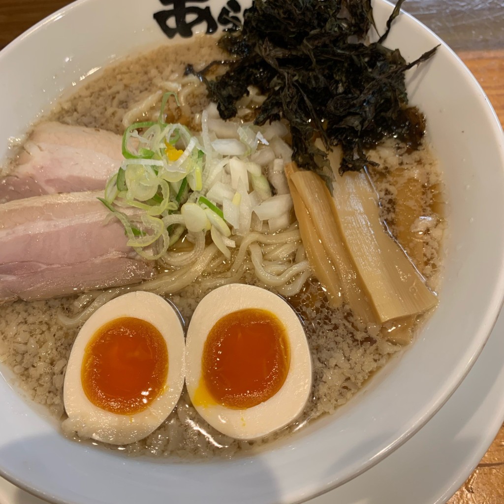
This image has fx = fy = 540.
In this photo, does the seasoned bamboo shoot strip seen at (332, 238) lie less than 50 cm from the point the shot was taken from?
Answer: yes
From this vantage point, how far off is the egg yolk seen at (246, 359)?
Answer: Estimated at 18.4 cm.
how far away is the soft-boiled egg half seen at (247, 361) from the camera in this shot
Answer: I'd say 18.4 cm.
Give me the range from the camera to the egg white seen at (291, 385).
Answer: 18.0 cm, roughly.
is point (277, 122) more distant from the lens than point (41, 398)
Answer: yes
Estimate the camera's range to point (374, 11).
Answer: Close to 20.1 cm.
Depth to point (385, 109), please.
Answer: I'd say 20.9 cm.
